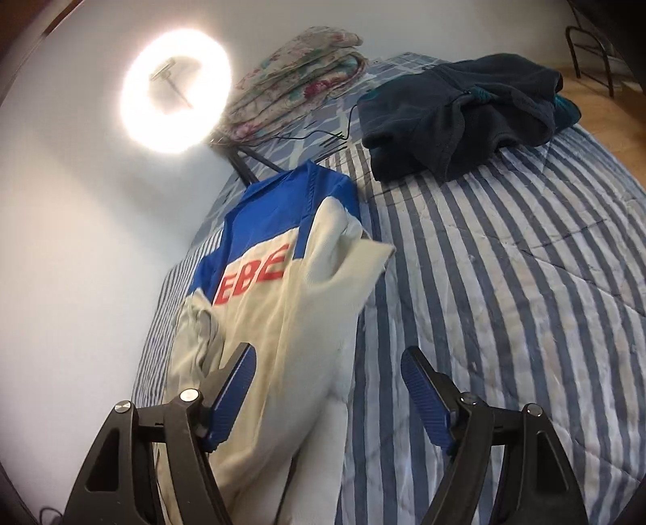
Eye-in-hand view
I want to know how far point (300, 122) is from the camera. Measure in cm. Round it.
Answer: 80
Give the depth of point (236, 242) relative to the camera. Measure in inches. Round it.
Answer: 18
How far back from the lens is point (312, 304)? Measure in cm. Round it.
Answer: 15
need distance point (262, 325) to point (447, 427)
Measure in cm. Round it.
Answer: 23
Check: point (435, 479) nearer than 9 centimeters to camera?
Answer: no
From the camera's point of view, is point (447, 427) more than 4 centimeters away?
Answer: yes
